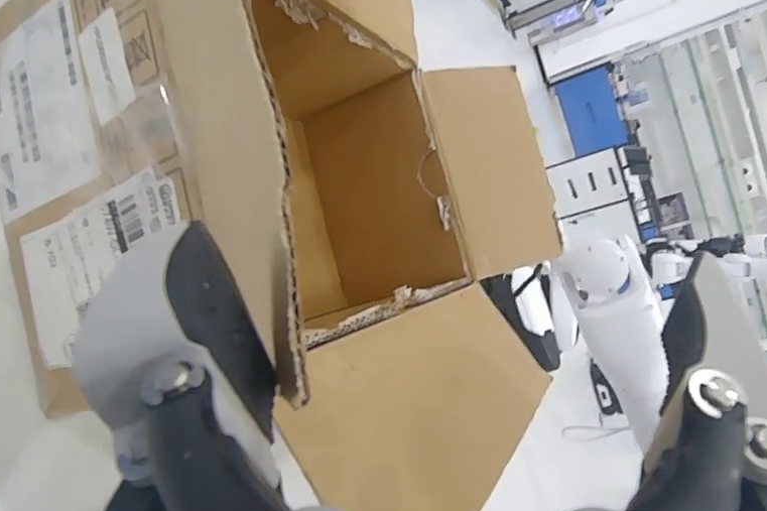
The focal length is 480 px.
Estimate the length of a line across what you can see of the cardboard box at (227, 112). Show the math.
Real size ≈ 45.2 cm
Opposite edges: (9, 3), (528, 262)
Apparent size = √((528 − 9)² + (262 − 3)²) = 580 px
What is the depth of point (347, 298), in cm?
54.0
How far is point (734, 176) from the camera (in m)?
7.669
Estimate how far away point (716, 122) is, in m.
7.617
